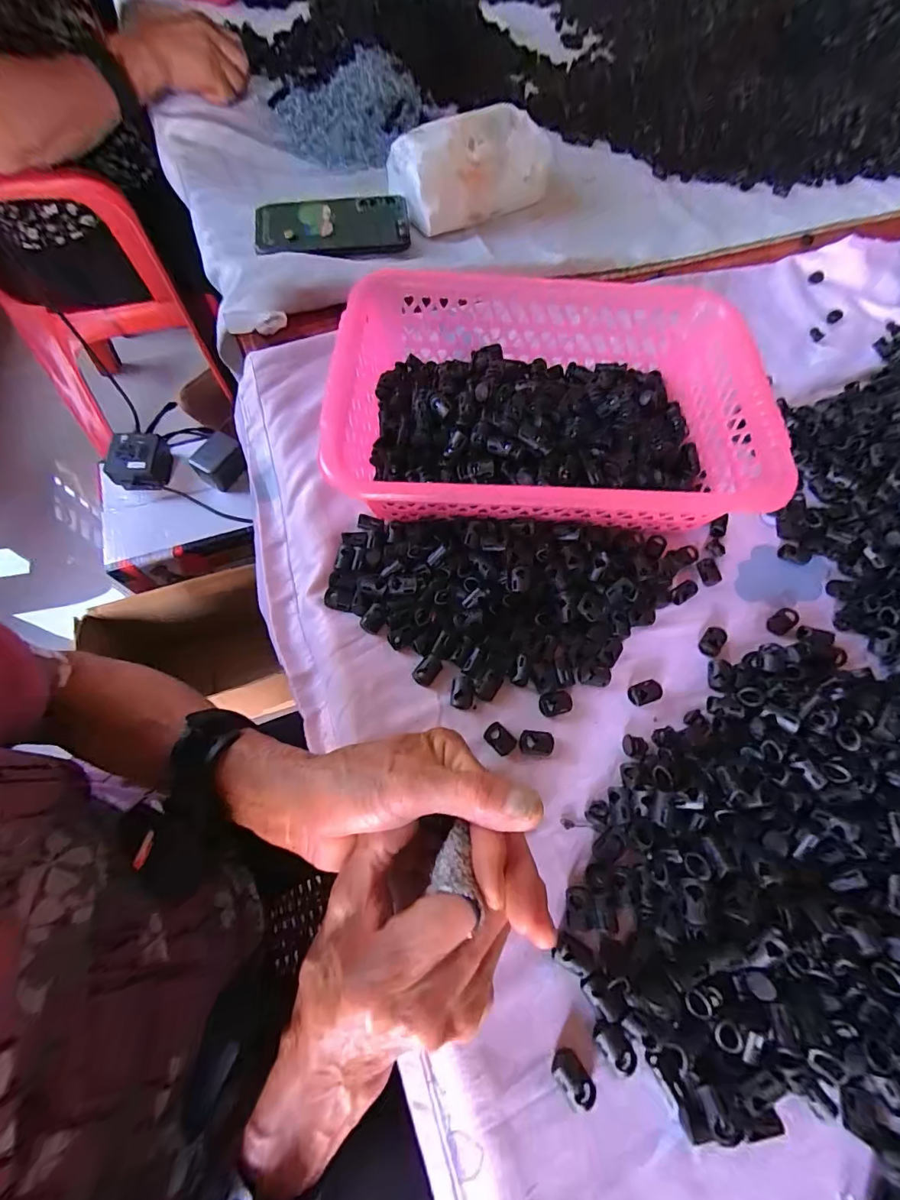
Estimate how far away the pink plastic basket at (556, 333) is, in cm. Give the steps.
Edge pixels: (319, 416), (790, 440)
Physical size ≈ 36.6 cm
Size in pixels = sqrt((790 - 319)^2 + (440 - 416)^2) = 472 px
Focal length ≈ 450 px
Distance = focal length * physical size / size in pixels = 450 * 36.6 / 472 = 34.9 cm
